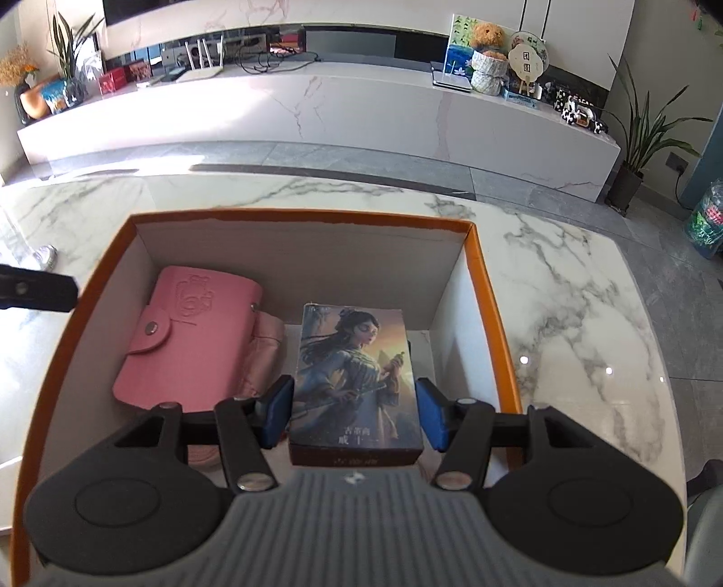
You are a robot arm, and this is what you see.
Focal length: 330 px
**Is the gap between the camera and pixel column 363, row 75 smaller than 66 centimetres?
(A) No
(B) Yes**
(A)

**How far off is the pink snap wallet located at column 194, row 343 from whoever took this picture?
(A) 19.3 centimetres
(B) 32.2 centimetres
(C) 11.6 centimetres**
(A)

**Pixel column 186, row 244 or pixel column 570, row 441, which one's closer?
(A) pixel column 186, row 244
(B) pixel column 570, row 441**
(B)

